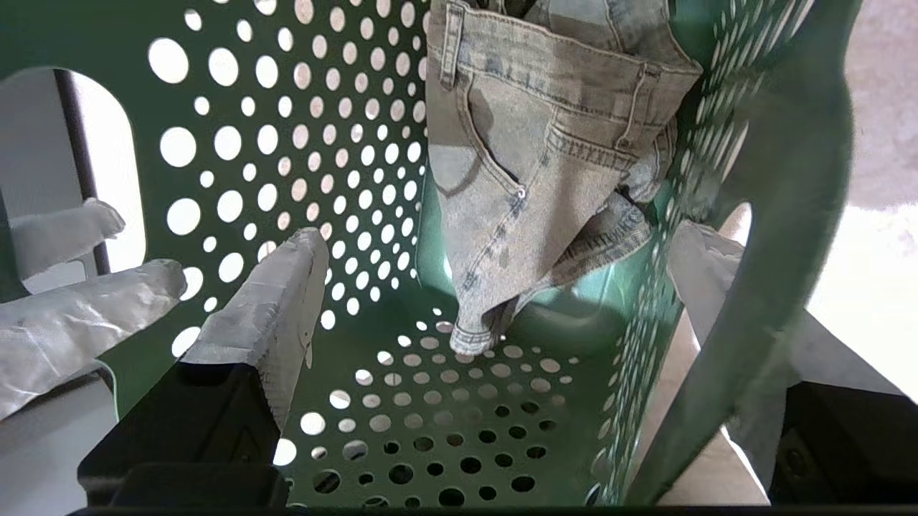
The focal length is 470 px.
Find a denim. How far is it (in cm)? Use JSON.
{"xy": [553, 104], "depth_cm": 29.8}
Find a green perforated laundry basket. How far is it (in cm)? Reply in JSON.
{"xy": [266, 88], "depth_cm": 27.4}
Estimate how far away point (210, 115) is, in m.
0.236
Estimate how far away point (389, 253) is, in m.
0.433
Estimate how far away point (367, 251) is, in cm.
40.3
